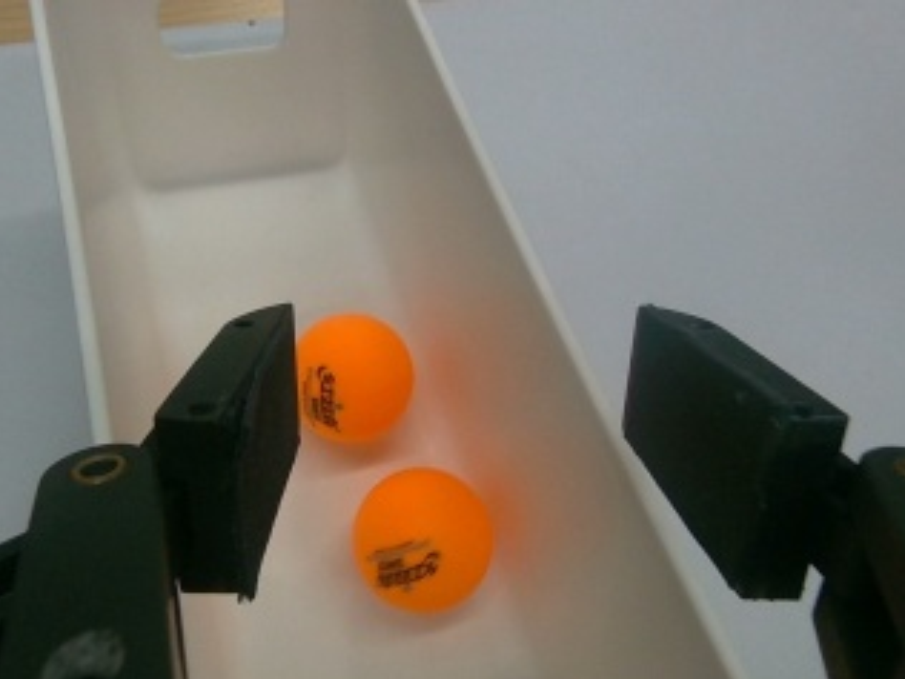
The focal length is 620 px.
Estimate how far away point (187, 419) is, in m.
0.069
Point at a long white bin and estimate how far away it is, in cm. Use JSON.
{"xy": [276, 179], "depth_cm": 25.5}
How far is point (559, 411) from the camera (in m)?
0.141
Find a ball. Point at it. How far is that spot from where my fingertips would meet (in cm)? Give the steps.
Where the fingertips would meet: at (456, 355), depth: about 11.2 cm
Ball: at (425, 531), depth: about 17.2 cm
Forward = object depth - fingertip depth = 17.2 - 11.2 = 6.0 cm
Right of the fingertips: about -0.3 cm
Down from the fingertips: about 5.0 cm
Distance = sqrt(forward^2 + right^2 + down^2) = sqrt(6.0^2 + (-0.3)^2 + 5.0^2) = 7.8 cm
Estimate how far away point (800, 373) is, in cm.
25.2
